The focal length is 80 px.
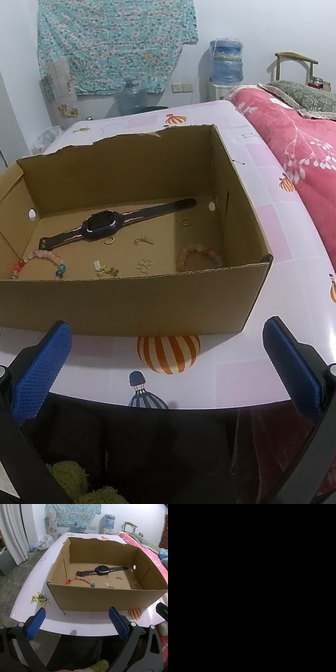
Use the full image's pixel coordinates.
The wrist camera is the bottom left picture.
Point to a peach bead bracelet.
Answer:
[136, 585]

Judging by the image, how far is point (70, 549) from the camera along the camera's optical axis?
0.29 metres

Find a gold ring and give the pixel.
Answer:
(107, 576)

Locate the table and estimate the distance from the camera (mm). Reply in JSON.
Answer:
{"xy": [27, 586], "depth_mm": 245}

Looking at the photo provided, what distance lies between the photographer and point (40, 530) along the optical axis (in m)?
1.19

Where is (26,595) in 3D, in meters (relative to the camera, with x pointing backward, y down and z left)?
(-0.224, 0.027, 0.200)

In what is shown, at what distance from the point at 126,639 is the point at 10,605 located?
3.484 feet

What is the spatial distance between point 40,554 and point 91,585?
1385mm

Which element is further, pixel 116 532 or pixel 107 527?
pixel 116 532

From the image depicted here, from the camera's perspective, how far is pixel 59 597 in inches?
5.90

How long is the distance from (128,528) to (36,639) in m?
2.81

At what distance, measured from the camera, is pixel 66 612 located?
208mm

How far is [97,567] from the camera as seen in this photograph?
312 mm

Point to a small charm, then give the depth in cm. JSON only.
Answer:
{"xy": [119, 578], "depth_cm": 29.9}

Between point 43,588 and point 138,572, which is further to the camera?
point 138,572

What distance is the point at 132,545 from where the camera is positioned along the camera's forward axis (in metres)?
0.27

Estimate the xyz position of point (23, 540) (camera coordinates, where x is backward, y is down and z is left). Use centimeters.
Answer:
(-103.0, -96.7, 119.5)

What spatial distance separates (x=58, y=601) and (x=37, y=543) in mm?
1735

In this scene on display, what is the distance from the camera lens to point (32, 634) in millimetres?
59

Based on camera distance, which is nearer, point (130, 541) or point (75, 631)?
point (75, 631)

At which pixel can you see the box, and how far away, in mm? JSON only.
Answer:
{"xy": [103, 599], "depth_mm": 158}

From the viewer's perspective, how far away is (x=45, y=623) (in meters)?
0.18

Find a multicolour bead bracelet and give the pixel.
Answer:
(81, 580)
